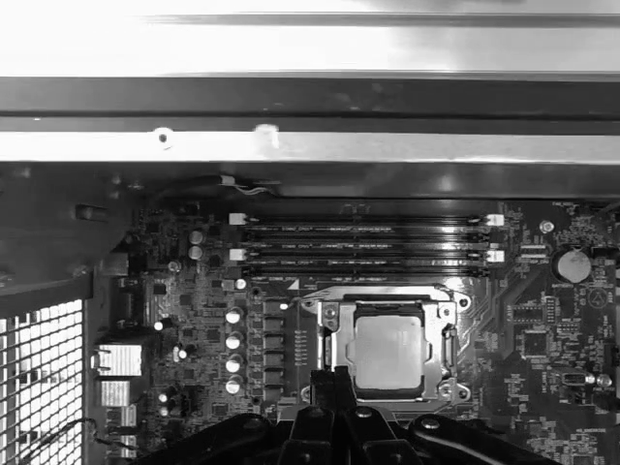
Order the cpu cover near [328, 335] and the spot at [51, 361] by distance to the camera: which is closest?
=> spot at [51, 361]
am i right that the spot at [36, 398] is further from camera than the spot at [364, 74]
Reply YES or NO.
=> NO
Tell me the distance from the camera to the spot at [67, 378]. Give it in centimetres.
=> 18.4
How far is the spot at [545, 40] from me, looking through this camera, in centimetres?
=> 25.9
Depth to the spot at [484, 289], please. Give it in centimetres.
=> 23.4
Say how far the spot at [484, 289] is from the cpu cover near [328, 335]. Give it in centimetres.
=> 9.9
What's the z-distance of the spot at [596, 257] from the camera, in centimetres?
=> 23.5
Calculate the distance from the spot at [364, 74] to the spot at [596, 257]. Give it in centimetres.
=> 18.8
